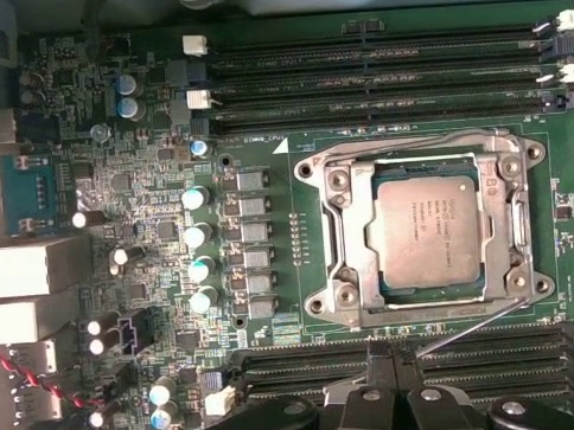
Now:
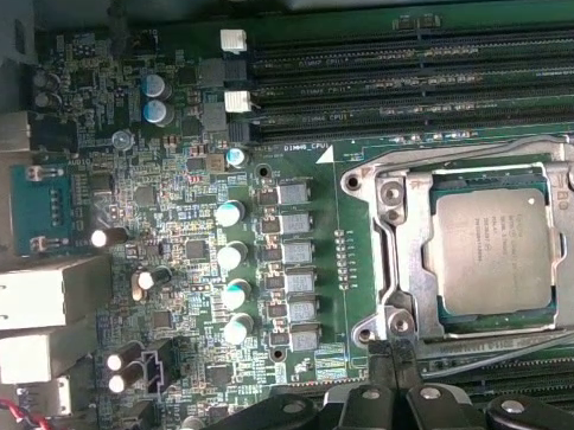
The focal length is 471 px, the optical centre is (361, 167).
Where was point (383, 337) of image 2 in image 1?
[332, 308]
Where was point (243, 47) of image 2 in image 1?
[204, 51]
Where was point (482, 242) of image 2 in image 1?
[418, 223]
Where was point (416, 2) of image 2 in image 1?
[363, 9]
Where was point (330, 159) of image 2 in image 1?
[285, 150]
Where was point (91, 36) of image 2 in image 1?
[71, 39]
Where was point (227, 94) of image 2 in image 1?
[188, 93]
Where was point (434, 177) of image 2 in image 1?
[376, 165]
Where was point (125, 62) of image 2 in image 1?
[101, 63]
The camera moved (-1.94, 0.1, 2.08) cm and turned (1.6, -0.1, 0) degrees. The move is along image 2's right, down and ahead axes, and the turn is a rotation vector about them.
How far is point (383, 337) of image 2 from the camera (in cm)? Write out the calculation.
Match in image 1: (332, 308)
Lens distortion: small
Without the rotation = (332, 308) rotated by (-1.6, 0.1, 0) degrees = (333, 322)
Shift in x = 333 − 383 = -50 px
Pixels from centre = 333 − 361 = -28 px
Depth = (focal length × move right − pixels from centre × move ahead) / shift = (471 × (-1.94) − (-28) × 2.08) / (-50) = (-913.74 − (-58.24)) / (-50) = -855.5 / (-50) = 17.1 cm
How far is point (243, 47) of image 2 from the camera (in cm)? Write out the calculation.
Match in image 1: (204, 51)
Lens distortion: small
Without the rotation = (204, 51) rotated by (-1.6, 0.1, 0) degrees = (206, 65)
Shift in x = 206 − 243 = -37 px
Pixels from centre = 206 − 361 = -155 px
Depth = (focal length × move right − pixels from centre × move ahead) / shift = (471 × (-1.94) − (-155) × 2.08) / (-37) = (-913.74 − (-322.4)) / (-37) = -591.34 / (-37) = 16.0 cm
